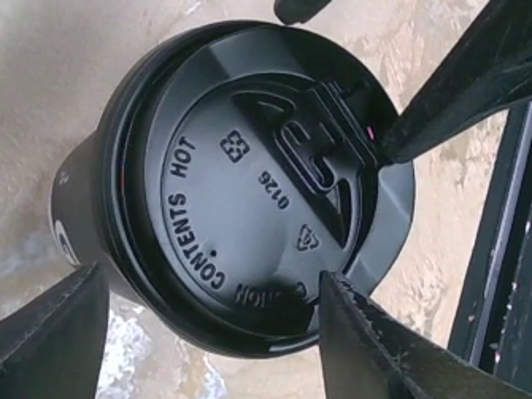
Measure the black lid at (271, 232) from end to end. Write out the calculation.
True size ≈ 8.2 cm
Endpoints: (251, 23), (283, 351)
Size in the image = √((283 - 251)² + (351 - 23)²) = 330 px
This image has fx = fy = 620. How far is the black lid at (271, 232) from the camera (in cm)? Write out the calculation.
Distance from the camera = focal length × true size / size in the image = 620 × 8.2 / 330 = 15.4 cm
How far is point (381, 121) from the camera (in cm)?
16.9
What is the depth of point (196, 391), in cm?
27.3
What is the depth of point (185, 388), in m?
0.270
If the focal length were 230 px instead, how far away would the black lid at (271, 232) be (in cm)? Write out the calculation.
Distance from the camera = focal length × true size / size in the image = 230 × 8.2 / 330 = 5.7 cm
